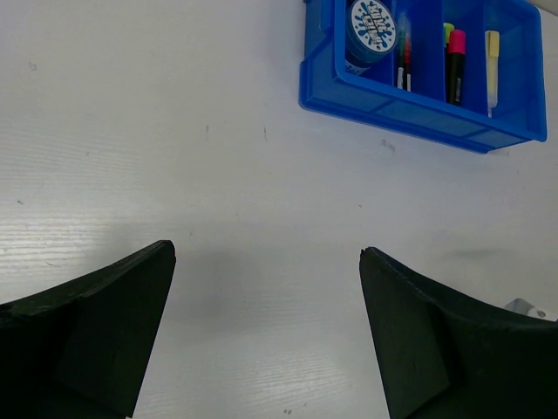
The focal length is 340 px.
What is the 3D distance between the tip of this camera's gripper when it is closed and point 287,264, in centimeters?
22.6

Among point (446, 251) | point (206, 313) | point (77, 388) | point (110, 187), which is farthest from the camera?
point (446, 251)

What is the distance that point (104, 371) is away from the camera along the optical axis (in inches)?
3.64

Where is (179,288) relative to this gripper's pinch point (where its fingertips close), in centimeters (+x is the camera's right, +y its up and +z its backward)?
(-8.8, -5.5, -17.2)

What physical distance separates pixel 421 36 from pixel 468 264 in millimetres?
326

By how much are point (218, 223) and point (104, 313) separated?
0.252 m

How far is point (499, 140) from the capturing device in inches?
18.70

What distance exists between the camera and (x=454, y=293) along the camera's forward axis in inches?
3.58

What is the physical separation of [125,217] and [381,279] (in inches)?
10.12

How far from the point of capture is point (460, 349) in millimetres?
67

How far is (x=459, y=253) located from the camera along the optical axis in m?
0.489

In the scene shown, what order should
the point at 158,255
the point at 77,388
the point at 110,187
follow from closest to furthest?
the point at 77,388
the point at 158,255
the point at 110,187

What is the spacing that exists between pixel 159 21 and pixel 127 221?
20.0cm

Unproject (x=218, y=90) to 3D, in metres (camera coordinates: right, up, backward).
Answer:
(-0.063, 0.127, -0.356)

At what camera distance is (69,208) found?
28.9 centimetres

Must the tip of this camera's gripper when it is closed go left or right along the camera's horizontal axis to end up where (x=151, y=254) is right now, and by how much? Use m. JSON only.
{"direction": "left", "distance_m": 0.041}

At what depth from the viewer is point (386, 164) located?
0.445m

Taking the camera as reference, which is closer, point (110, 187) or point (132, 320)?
point (132, 320)

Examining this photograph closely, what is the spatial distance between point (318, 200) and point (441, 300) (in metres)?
0.314

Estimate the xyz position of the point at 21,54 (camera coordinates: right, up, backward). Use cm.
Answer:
(-21.6, 13.2, -28.4)

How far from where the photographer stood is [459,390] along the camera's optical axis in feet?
0.223

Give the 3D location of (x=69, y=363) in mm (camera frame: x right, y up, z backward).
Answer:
(-48, -34, -77)

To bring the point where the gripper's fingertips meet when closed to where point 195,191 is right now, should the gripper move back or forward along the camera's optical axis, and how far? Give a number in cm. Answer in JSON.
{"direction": "forward", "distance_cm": 18.7}

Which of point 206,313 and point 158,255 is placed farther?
point 206,313

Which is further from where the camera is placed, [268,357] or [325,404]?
[325,404]

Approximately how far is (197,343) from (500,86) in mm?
556

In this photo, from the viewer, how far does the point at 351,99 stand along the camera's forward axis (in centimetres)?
37.6
